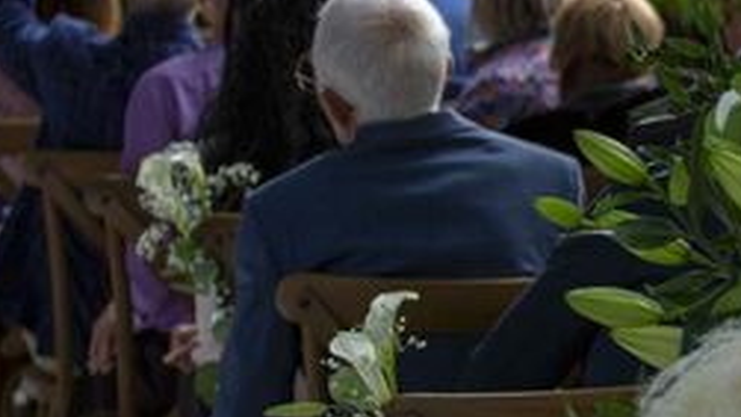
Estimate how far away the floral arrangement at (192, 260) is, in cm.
947.6
